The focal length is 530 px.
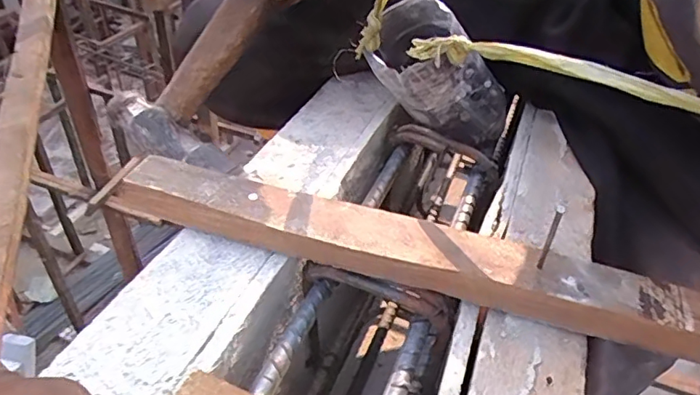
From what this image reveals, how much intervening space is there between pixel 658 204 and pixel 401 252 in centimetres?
22.4

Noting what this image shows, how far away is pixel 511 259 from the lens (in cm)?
27.4

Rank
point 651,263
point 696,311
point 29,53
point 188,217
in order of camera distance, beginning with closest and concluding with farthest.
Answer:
1. point 696,311
2. point 188,217
3. point 651,263
4. point 29,53

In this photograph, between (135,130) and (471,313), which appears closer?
(471,313)

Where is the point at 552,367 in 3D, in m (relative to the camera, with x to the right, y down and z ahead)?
(0.097, 0.081, 0.252)

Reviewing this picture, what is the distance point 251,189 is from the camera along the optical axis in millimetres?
303

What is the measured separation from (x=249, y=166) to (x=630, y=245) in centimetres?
27.3

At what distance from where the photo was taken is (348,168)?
362 millimetres

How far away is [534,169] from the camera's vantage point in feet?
1.215

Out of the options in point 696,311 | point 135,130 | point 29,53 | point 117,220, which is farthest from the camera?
point 117,220

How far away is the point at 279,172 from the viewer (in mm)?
351

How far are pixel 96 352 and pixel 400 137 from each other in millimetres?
254

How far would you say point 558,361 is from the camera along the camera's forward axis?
0.255 meters

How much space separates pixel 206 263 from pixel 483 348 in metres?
0.151

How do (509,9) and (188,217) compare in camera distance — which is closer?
(188,217)

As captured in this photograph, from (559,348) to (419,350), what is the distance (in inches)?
2.71

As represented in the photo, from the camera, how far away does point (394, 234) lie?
0.283 metres

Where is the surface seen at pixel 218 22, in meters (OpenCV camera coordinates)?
(-0.082, -0.109, 0.334)

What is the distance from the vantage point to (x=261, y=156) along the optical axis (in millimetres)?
361

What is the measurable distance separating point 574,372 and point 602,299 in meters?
0.038

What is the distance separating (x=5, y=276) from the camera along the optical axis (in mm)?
736

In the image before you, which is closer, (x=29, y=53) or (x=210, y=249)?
(x=210, y=249)

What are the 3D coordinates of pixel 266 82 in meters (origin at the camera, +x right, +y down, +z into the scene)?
(-0.069, -0.095, 0.443)
